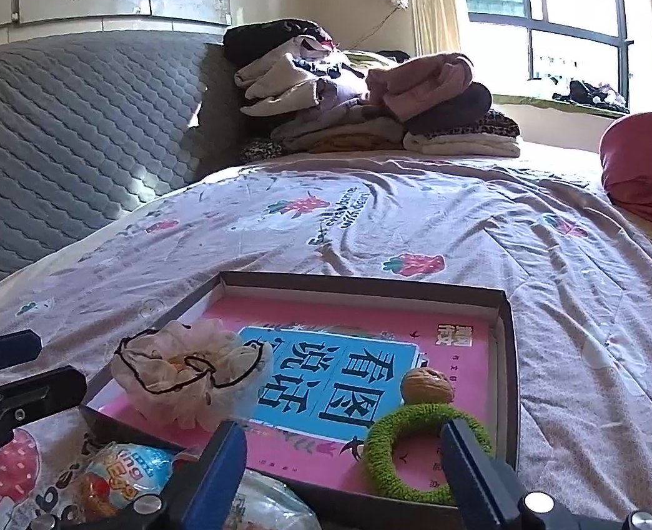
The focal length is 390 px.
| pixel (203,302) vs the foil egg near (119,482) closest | foil egg near (119,482) |
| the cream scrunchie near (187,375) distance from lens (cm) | 23.2 |
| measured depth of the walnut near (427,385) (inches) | 8.8 |
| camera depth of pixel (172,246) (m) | 0.595 |
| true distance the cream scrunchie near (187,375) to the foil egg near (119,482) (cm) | 9.1 |
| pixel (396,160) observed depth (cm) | 91.7 |
